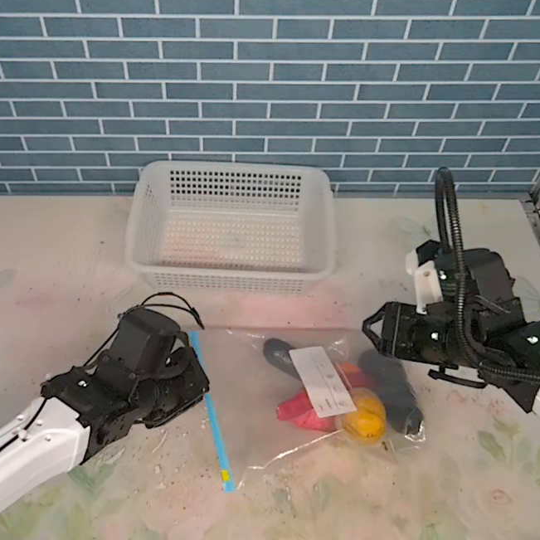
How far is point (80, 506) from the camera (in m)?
0.850
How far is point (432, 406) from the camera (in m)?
0.950
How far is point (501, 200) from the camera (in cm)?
124.7
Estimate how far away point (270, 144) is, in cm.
117.6
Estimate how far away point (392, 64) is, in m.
1.038
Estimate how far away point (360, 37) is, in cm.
100.0
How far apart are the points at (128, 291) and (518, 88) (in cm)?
77.8
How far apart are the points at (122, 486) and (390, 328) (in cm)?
44.5
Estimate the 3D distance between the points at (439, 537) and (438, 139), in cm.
70.8
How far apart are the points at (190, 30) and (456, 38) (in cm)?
43.5
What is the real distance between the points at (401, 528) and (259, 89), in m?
0.730
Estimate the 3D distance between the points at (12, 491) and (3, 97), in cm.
77.9
